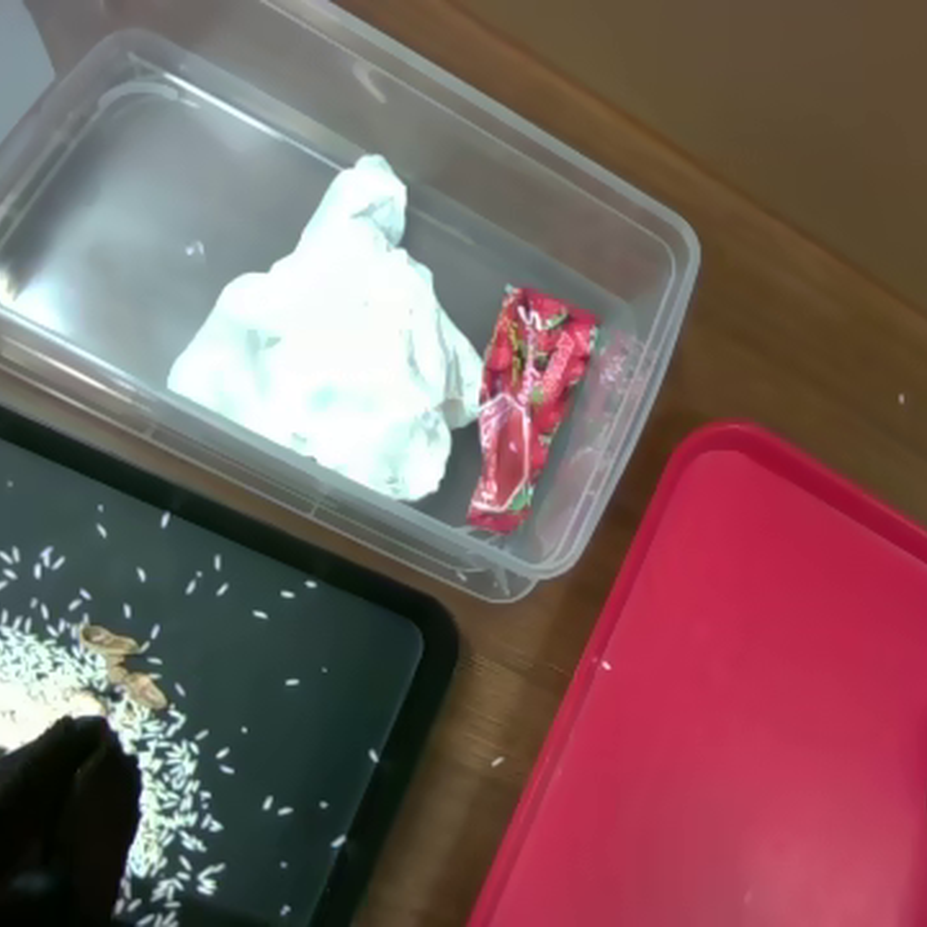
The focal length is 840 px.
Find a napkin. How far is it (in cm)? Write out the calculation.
Pixel: (328, 348)
Edge pixels: (269, 270), (478, 386)
Size in the image = sqrt((478 - 269)^2 + (386 - 270)^2) = 239 px
True size ≈ 11.7 cm
Depth = focal length * true size / size in the image = 840 * 11.7 / 239 = 41.1 cm
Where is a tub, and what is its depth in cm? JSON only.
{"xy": [663, 245], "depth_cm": 39.4}
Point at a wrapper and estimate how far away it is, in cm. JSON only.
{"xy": [531, 400], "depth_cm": 44.6}
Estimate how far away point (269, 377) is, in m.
0.397
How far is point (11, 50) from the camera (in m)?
0.358
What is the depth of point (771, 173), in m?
0.517
